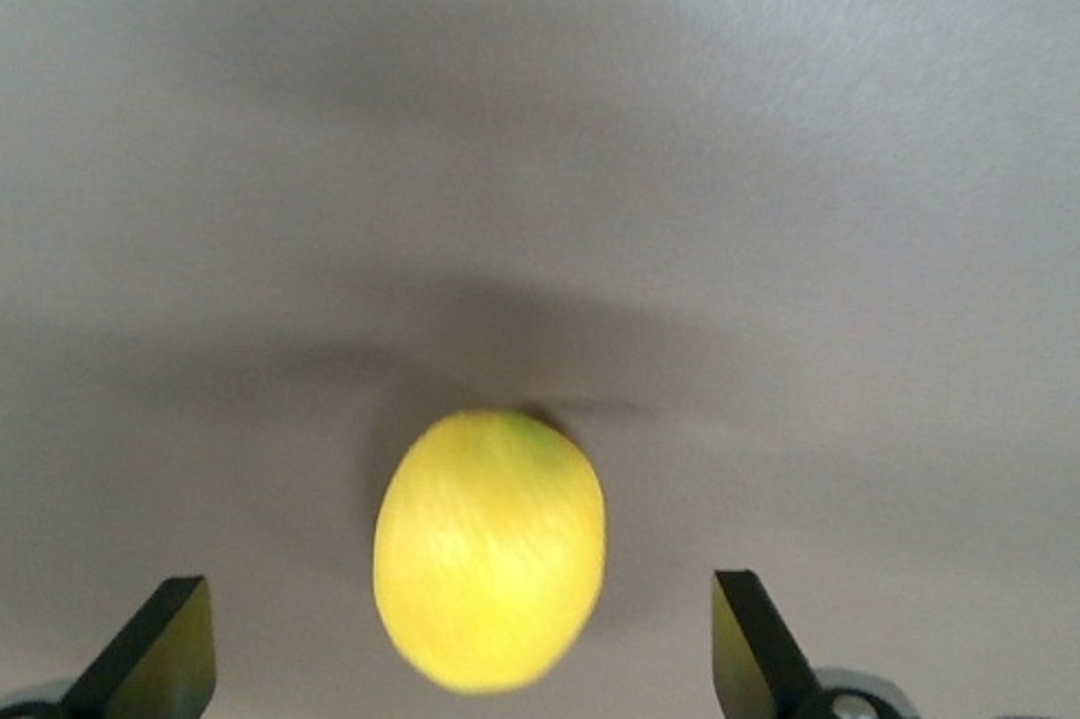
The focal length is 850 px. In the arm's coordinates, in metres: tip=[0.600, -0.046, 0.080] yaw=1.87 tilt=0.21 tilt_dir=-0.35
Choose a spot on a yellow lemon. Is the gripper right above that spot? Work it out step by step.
Yellow lemon: at (489, 550)
Going straight down, the gripper lands at: (493, 479)
Offset right in the image ≈ 0.000 m
Offset up in the image ≈ -0.013 m
Image right, in the arm's axes = (cos(yaw), sin(yaw)) = (cos(1.87), sin(1.87)) = (-0.295, 0.956)
Image up, in the arm's axes = (-sin(yaw), cos(yaw)) = (-0.956, -0.295)
Move = offset right × image right + offset up × image up = 0.000 × (-0.295, 0.956) + (-0.013) × (-0.956, -0.295) = (0.012, 0.004) m
Goal = tip + move = (0.600, -0.046) + (0.012, 0.004) = (0.612, -0.042) m
Length of the move = √(0.012² + 0.004²) = 0.013 m
Lined up (within 0.02 m)? 0.013 < 0.02, so yes
